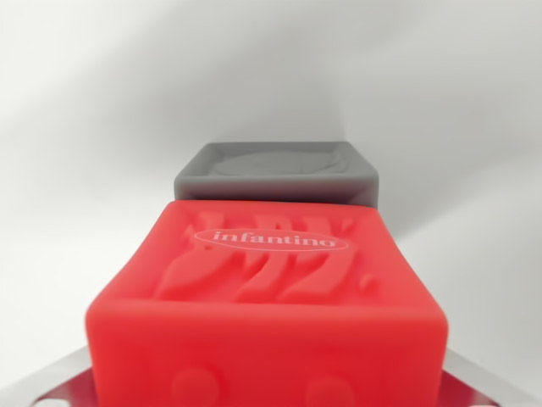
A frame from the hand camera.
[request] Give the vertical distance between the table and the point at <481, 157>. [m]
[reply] 0.000
